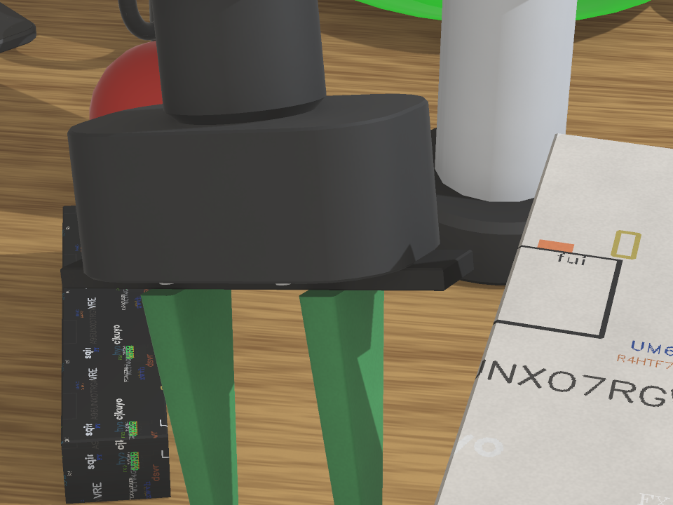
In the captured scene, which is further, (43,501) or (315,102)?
(43,501)

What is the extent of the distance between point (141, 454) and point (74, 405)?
0.04 meters

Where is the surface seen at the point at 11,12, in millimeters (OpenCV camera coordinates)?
(-188, -139, 1142)

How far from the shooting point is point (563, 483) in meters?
0.38

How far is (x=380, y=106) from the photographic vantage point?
51.4 centimetres

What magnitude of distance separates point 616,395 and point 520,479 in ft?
0.11

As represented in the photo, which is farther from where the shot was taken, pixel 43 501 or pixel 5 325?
pixel 5 325

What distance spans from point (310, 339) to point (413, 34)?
2.124 ft

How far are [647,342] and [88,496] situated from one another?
0.42 m

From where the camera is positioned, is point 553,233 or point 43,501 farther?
point 43,501

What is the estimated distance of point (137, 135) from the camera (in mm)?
507

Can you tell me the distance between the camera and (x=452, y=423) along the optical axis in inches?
33.13

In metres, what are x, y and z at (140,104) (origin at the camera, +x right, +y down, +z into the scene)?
(-0.093, -0.070, 0.942)

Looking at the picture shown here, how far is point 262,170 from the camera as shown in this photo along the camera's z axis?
495 millimetres

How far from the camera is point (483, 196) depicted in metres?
0.93

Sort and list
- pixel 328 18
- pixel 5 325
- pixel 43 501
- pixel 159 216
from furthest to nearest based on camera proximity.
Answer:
1. pixel 328 18
2. pixel 5 325
3. pixel 43 501
4. pixel 159 216

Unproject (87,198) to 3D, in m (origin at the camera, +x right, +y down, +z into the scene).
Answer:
(-0.065, -0.014, 0.520)

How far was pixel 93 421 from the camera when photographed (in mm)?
787

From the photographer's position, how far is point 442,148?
932 mm

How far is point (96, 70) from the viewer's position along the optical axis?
110.2 cm

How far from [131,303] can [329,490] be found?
126 millimetres

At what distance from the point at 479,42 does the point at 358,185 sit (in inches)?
15.87

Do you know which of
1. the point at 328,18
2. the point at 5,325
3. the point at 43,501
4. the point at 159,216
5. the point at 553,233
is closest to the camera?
the point at 553,233
